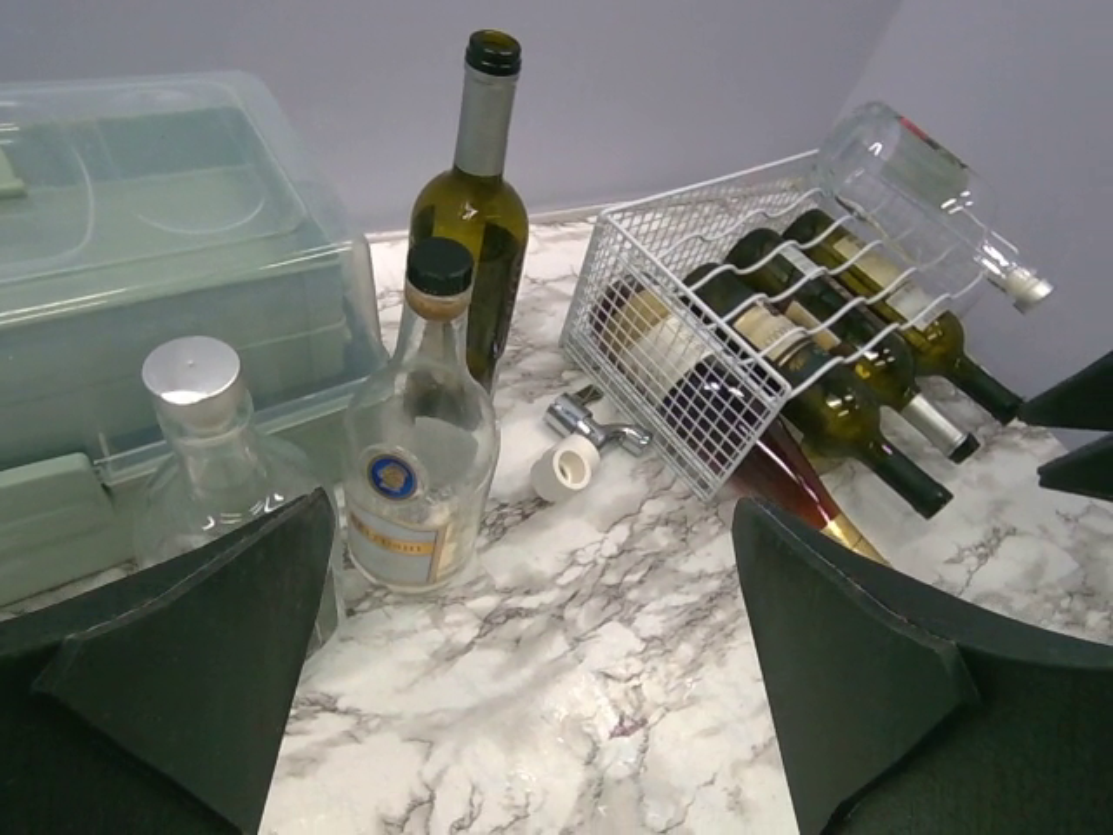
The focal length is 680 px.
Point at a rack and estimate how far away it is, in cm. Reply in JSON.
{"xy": [639, 329], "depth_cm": 56.5}
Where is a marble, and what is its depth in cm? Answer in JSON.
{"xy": [574, 691], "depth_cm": 44.5}
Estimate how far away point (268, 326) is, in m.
0.36
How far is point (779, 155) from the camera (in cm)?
90.0
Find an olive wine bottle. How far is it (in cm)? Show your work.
Position in the image: (470, 207)
Opposite edges: (413, 210), (524, 210)
Size in pixels = 524 − 413 = 111 px
Actual size ≈ 6.8 cm
Depth = focal length × actual size / size in pixels = 680 × 6.8 / 111 = 41.7 cm
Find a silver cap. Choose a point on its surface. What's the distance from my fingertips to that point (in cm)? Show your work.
Where the fingertips would meet: pixel (531, 512), depth ≈ 14.9 cm
Silver cap: pixel (192, 374), depth ≈ 24.7 cm
Ahead = object depth − fingertip depth = 24.7 − 14.9 = 9.8 cm
Right of the fingertips ≈ -12.8 cm
Down from the fingertips ≈ -3.7 cm
Distance = √(ahead² + right² + down²) = √(9.8² + (-12.8)² + (-3.7)²) = 16.5 cm
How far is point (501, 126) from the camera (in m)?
0.37
